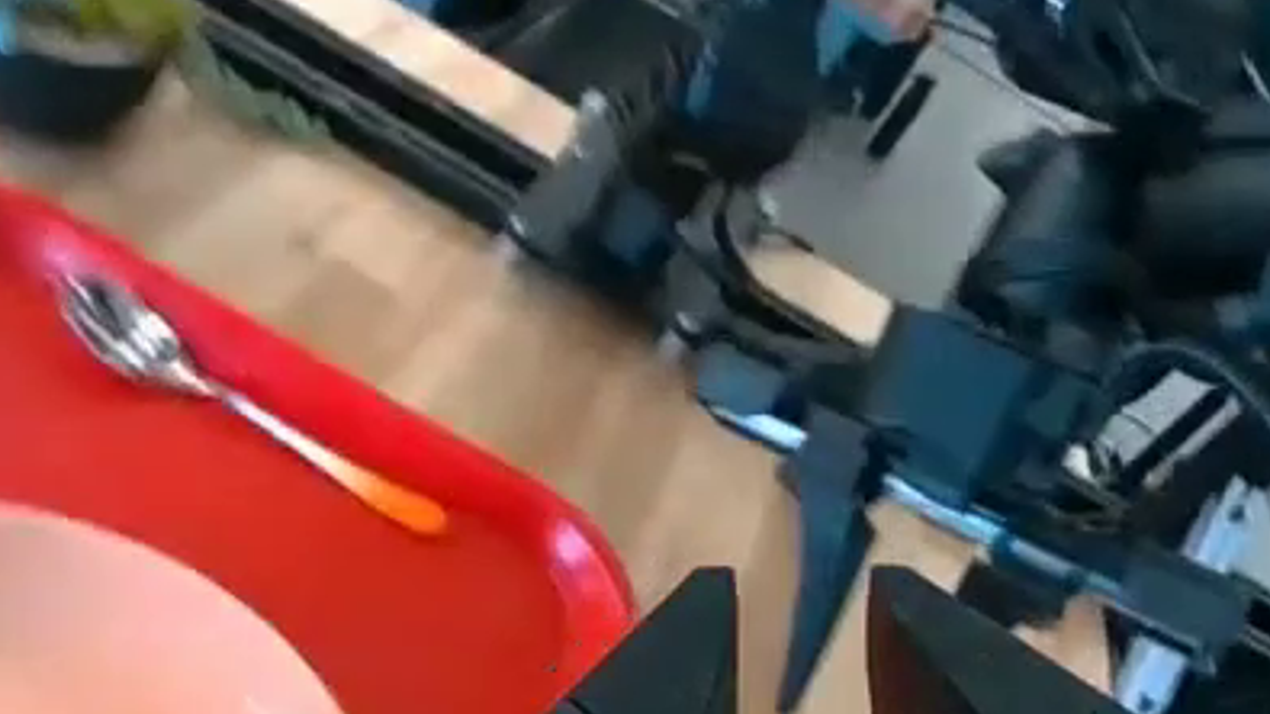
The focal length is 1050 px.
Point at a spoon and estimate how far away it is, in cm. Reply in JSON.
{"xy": [120, 329], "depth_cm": 41.8}
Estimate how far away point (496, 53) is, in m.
1.958
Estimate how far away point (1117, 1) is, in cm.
30.0
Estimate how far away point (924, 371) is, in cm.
28.1
